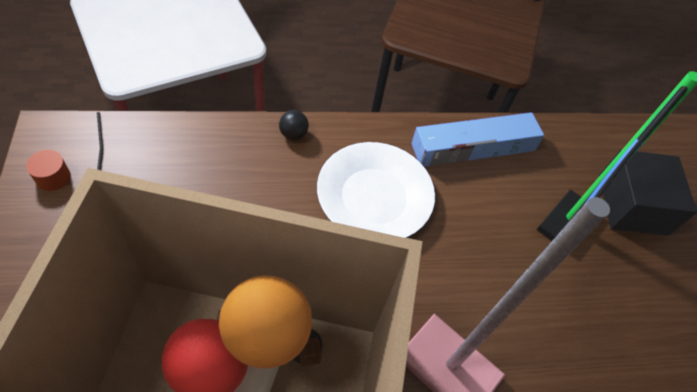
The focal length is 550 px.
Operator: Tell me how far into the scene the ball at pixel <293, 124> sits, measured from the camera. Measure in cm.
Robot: 76.7 cm
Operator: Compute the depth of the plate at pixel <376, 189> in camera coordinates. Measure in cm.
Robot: 76.5 cm
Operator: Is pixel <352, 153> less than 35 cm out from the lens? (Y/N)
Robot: N
